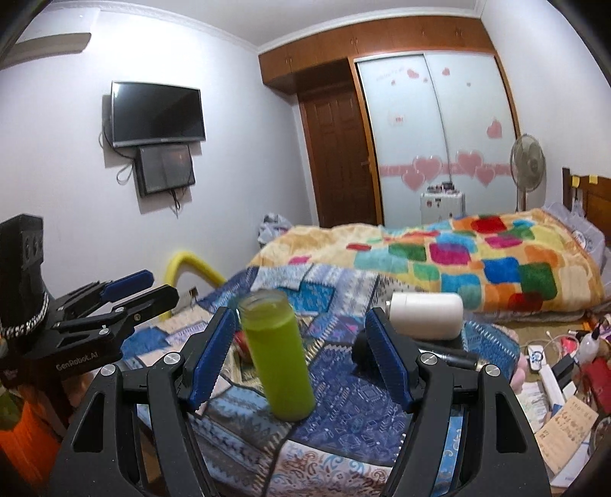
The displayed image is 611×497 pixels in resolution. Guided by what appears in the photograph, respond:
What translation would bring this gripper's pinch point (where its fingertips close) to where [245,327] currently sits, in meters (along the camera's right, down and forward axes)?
(-0.056, 0.040, 0.104)

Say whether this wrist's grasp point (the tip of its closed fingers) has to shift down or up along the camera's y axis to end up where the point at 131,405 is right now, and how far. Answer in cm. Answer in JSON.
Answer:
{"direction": "down", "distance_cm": 1.9}

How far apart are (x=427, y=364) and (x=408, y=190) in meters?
2.241

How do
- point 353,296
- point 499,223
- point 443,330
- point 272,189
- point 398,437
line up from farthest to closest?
point 272,189 → point 499,223 → point 353,296 → point 443,330 → point 398,437

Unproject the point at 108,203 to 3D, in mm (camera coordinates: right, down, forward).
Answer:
(-1034, -274, 951)

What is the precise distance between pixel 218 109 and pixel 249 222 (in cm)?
104.6

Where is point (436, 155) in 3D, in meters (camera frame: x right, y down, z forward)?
(1.238, -0.887, 1.728)

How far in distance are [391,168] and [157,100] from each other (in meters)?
1.999

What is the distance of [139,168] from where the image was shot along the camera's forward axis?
106.3 cm

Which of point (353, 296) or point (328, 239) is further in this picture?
point (328, 239)

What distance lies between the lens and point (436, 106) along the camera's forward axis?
1.546 m

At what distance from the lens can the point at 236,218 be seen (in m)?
1.906

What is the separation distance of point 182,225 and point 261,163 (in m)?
1.119

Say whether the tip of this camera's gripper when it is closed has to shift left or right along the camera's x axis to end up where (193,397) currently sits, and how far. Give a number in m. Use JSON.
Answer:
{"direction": "left", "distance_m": 0.035}

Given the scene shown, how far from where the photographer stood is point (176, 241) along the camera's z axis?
1.386 metres

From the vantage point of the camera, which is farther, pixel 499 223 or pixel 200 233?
pixel 200 233

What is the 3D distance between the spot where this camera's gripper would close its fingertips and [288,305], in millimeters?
118

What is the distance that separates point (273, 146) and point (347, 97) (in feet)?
3.749

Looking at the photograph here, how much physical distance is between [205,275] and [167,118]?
1118 mm

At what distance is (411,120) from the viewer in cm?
171.7

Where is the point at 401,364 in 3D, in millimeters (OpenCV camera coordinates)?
(36, 39, 72)

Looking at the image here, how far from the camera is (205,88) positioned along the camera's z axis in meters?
1.463

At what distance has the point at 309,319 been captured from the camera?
1.706 feet

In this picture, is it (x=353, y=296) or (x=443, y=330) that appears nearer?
(x=443, y=330)

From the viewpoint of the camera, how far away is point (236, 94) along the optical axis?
180.1 centimetres

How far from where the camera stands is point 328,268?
764 millimetres

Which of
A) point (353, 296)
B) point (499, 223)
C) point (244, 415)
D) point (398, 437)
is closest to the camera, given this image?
point (398, 437)
